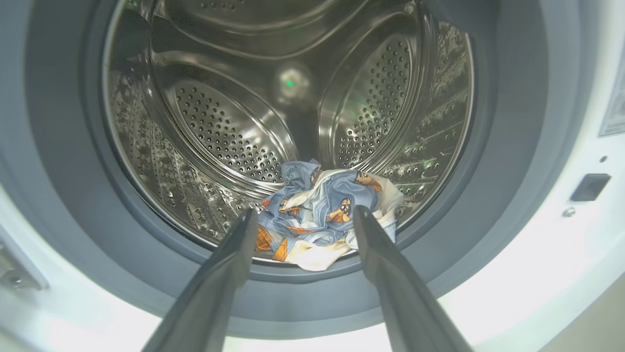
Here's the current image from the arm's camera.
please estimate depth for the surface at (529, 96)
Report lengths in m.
0.131

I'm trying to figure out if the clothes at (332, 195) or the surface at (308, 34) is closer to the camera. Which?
clothes at (332, 195)

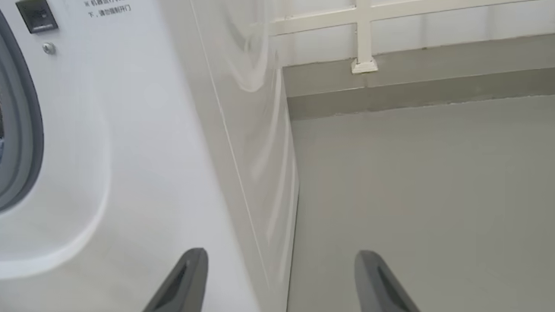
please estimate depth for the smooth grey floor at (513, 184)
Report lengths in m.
0.674

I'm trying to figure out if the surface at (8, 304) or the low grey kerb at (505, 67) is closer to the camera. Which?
surface at (8, 304)

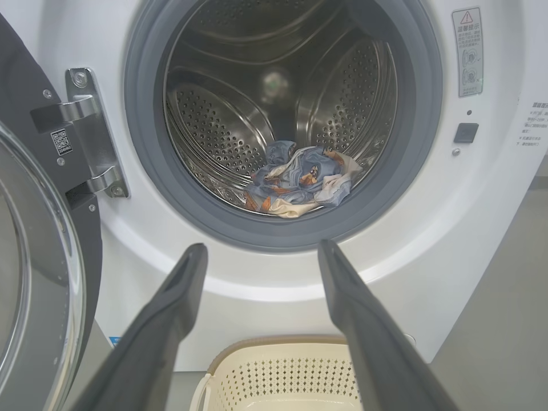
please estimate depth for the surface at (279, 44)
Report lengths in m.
0.527

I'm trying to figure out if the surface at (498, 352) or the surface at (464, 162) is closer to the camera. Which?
surface at (464, 162)

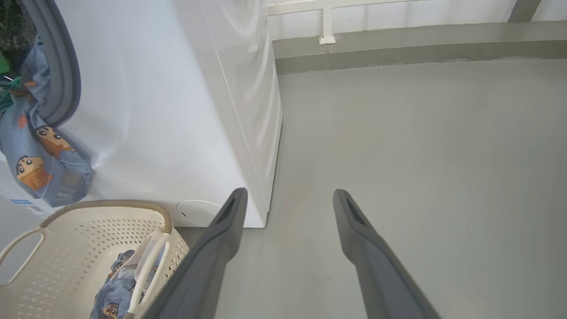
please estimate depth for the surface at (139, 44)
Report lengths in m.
0.185

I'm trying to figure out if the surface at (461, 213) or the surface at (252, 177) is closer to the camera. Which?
surface at (252, 177)

